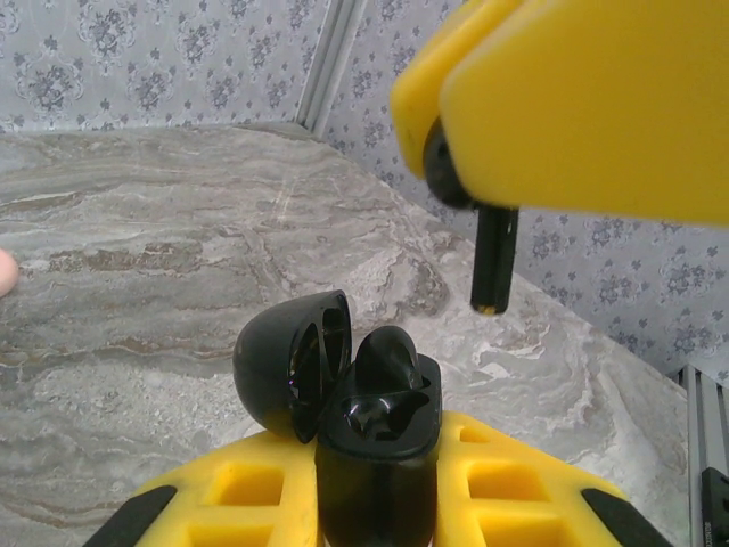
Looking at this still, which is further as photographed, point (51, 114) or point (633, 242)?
point (633, 242)

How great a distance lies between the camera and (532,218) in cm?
66.4

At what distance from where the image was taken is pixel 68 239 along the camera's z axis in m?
0.361

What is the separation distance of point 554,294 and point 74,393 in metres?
0.626

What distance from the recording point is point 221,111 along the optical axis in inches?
26.06

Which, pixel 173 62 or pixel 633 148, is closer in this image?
pixel 633 148

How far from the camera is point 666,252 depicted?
579 mm

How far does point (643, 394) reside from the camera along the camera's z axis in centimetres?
50.5

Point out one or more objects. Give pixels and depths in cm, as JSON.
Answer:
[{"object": "black charging case", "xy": [375, 486], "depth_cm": 6.0}]

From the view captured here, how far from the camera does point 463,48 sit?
62 mm

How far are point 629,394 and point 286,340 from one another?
54.7 centimetres

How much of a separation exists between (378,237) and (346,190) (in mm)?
108

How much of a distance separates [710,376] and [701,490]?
0.242 meters

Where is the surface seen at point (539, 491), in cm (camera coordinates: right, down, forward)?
(2.4, 2.9, 6.0)

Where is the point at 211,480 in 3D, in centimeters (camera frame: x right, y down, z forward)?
(-2.1, 2.8, 6.0)

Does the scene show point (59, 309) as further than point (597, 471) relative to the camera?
No

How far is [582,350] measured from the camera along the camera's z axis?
0.531 metres

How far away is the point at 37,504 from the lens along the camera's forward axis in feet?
0.720
